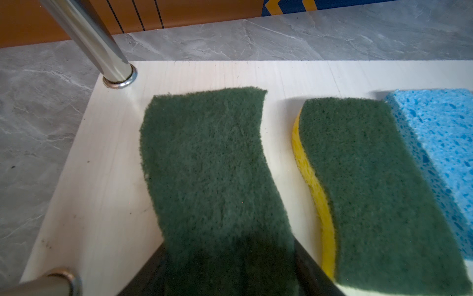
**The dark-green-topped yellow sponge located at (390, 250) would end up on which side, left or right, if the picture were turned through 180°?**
Left

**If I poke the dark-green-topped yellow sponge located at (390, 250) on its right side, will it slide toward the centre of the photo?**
Yes

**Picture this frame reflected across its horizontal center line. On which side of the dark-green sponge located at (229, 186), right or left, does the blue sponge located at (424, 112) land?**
Right

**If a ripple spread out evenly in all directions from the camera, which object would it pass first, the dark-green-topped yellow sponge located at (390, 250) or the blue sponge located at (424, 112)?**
The dark-green-topped yellow sponge

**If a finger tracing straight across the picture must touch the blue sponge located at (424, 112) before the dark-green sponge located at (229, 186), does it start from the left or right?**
Right

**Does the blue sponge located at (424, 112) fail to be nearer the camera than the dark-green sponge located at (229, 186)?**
Yes

